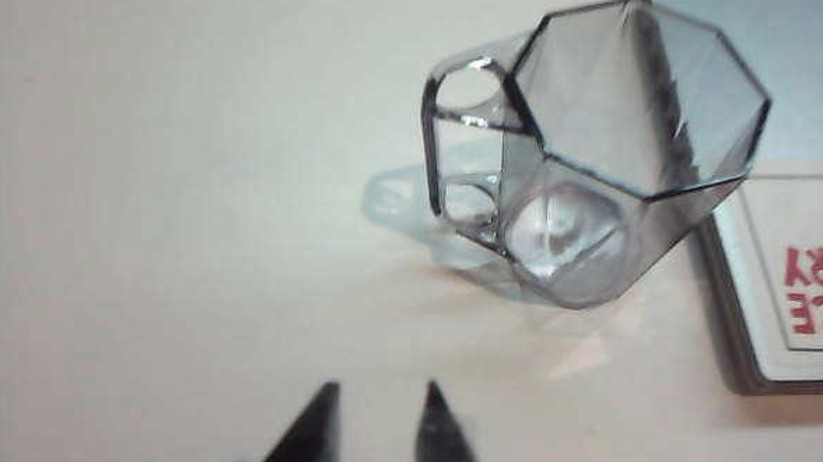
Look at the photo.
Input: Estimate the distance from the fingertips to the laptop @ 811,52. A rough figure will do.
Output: 32 centimeters.
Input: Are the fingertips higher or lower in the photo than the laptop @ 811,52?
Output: Lower.
